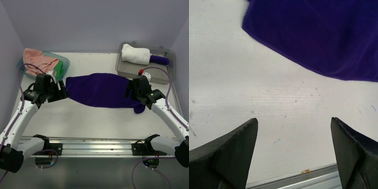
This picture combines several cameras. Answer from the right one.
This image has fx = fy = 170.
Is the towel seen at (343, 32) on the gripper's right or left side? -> right
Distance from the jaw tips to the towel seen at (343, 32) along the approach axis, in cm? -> 23.7 cm
